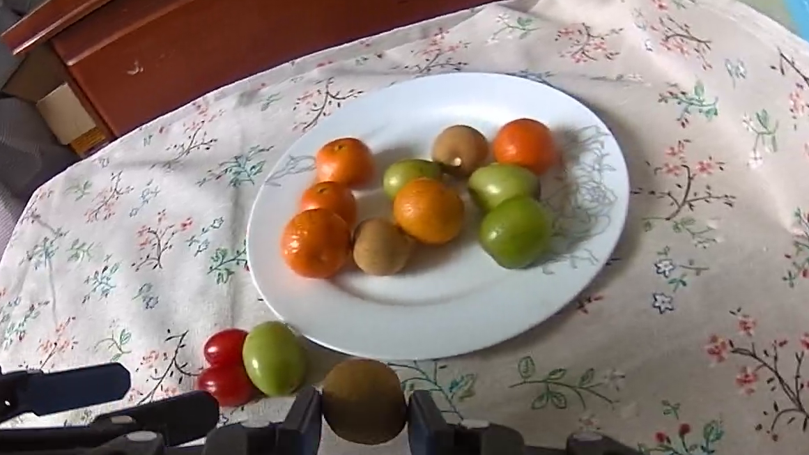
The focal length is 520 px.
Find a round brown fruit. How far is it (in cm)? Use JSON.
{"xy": [362, 394], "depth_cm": 13.6}
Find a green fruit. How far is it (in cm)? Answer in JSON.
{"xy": [273, 356], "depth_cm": 22.0}
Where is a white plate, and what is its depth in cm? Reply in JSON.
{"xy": [451, 302], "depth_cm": 22.3}
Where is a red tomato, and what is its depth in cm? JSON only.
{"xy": [223, 346], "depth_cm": 24.0}
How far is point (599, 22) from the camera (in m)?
0.325
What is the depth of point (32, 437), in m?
0.128
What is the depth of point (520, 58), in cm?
33.1
